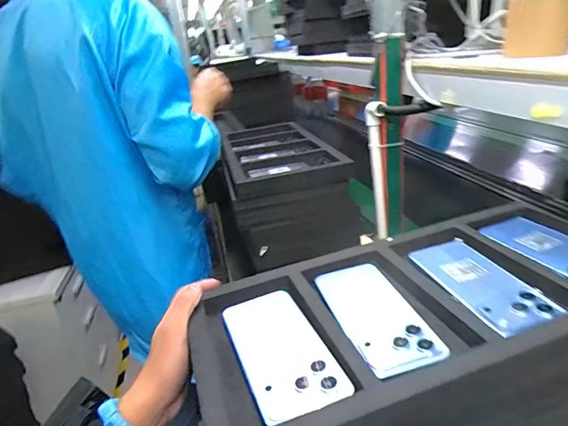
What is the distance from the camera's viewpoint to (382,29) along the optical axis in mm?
734

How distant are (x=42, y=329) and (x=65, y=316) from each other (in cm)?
8.4

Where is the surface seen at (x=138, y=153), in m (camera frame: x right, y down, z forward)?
(-0.263, -0.108, 0.723)

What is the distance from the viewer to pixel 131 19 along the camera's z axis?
2.089 feet

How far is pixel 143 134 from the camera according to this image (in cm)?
67.0

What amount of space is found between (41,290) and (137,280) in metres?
0.791

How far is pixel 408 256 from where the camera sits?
0.477 meters

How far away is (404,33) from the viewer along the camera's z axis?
0.726 m

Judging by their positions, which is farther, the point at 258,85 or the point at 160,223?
the point at 258,85

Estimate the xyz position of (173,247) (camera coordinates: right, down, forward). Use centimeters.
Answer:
(-22.7, 7.1, 81.8)

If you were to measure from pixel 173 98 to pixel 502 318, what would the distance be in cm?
56.3

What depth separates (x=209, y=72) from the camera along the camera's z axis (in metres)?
0.922

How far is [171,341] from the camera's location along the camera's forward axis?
1.267 feet

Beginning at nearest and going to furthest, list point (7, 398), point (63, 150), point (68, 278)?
point (63, 150), point (7, 398), point (68, 278)

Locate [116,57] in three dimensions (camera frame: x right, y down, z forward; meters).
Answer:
(-0.269, -0.250, 0.640)

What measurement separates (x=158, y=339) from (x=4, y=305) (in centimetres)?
118.2

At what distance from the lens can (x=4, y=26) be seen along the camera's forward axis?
27.35 inches

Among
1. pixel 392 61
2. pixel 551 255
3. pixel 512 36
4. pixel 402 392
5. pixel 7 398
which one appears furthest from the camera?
pixel 7 398

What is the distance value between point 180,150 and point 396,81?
0.427 meters

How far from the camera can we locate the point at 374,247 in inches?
19.08

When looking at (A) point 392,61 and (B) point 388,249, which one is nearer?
(B) point 388,249

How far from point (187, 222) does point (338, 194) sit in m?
0.320

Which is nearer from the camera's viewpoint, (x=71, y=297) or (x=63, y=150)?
(x=63, y=150)
